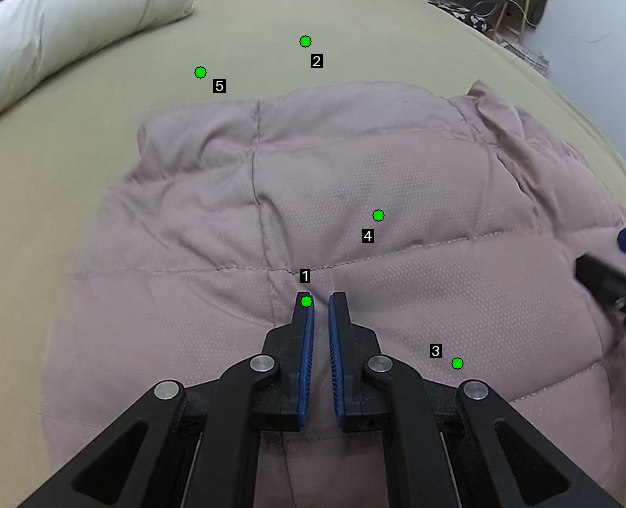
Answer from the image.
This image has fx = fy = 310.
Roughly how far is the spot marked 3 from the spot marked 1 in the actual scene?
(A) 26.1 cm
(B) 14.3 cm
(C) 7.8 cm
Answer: (C)
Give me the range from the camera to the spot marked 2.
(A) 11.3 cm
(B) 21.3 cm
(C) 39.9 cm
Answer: (C)
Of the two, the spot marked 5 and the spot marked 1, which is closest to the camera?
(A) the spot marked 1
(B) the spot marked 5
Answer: (A)
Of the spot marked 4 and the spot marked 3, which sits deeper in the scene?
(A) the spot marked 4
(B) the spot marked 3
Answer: (A)
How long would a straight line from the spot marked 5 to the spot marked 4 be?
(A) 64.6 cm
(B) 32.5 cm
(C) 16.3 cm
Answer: (B)
